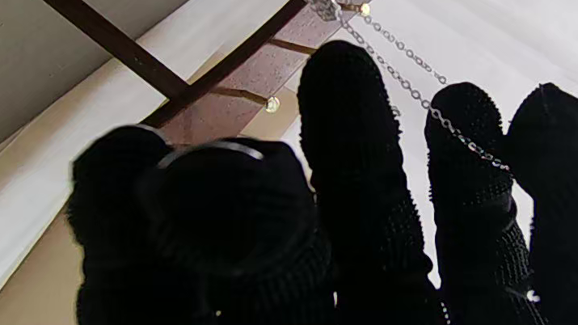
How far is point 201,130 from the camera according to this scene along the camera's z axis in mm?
283

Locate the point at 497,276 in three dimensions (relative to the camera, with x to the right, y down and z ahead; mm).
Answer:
(54, 30, 108)

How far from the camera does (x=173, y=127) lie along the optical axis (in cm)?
26.7

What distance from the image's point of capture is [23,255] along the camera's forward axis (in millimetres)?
428

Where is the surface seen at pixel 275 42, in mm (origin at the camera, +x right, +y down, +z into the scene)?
(-8, -80, 296)

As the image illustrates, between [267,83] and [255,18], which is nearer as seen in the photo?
[267,83]

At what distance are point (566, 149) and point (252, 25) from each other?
50.6 cm

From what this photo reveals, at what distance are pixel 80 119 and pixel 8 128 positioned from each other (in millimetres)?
56

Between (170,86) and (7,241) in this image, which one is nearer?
(170,86)

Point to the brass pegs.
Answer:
(364, 9)

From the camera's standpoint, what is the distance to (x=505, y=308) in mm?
103

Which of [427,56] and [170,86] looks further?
[427,56]

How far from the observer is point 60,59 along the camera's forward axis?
1.435 feet

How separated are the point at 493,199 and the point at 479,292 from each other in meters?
0.02

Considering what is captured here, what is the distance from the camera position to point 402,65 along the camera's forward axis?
21.28 inches

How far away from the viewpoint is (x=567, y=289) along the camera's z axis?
0.203 feet

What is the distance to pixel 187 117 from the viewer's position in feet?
0.89

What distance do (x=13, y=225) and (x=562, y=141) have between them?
1.501ft
